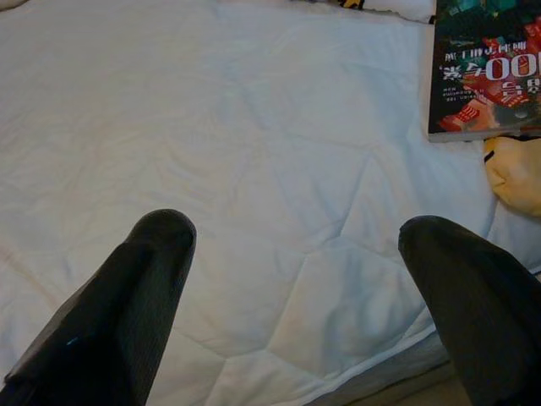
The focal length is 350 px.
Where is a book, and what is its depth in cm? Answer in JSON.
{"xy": [485, 93], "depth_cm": 29.6}
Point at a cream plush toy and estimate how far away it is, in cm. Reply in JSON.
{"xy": [511, 158], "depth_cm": 26.9}
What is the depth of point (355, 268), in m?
0.29
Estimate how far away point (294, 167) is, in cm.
33.5
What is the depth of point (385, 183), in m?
0.30
